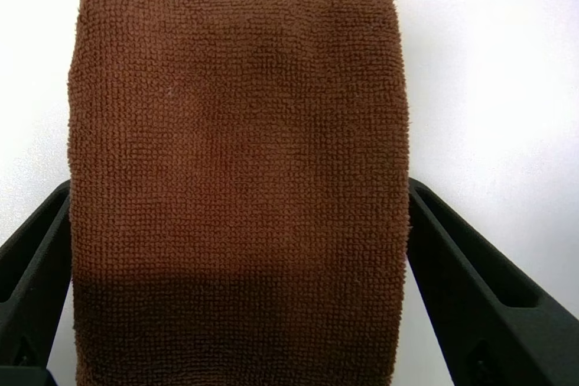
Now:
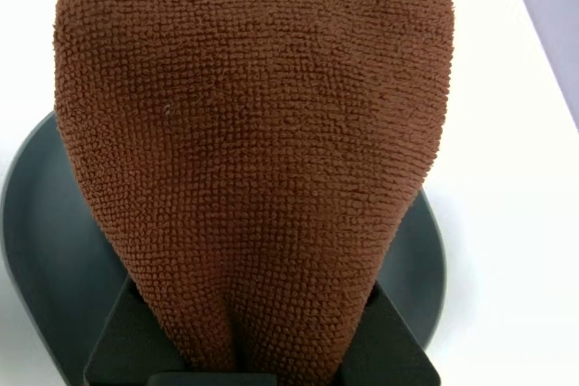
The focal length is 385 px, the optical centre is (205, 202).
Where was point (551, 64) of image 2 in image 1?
out of view
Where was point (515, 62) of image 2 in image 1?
out of view
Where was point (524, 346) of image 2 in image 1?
out of view
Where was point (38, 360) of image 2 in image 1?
out of view
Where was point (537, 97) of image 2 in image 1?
out of view
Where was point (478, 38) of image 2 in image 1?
out of view
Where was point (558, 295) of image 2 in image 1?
out of view
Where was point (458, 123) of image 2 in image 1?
out of view
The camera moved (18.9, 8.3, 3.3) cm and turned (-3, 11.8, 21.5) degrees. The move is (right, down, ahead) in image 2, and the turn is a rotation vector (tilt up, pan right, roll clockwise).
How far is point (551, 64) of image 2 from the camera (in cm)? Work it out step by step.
In image 1: out of view, so can't triangulate
Estimated depth: about 20.0 cm
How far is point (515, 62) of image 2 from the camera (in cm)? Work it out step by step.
In image 1: out of view, so can't triangulate
Estimated depth: about 19.5 cm
